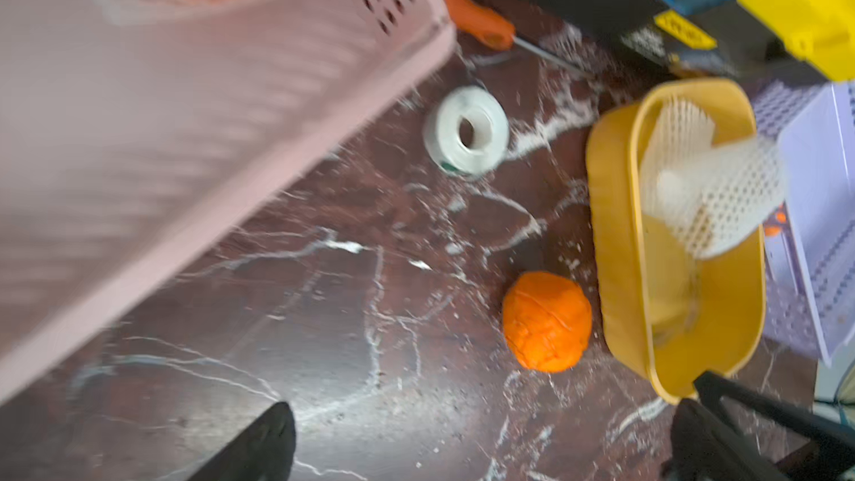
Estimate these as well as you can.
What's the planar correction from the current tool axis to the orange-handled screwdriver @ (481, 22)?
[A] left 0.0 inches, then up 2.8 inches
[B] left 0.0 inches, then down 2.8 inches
A
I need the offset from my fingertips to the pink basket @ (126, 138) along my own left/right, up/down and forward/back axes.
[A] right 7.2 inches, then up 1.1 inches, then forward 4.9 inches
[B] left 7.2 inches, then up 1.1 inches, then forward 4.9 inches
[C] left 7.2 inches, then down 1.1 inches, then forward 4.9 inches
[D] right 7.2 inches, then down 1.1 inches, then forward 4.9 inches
B
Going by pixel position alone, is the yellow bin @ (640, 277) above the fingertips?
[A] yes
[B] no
A
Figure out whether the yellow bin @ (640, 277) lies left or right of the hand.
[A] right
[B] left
A
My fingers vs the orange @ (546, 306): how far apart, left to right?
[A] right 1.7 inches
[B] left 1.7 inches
A
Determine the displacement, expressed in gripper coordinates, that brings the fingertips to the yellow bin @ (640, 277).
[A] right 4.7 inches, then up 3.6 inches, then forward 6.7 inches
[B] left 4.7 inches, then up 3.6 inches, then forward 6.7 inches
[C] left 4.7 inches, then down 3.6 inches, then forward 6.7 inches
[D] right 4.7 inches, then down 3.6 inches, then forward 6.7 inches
D
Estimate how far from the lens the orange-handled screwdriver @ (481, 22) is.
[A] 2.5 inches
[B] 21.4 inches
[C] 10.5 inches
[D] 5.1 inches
C
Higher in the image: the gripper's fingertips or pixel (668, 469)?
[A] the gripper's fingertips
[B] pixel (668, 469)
A
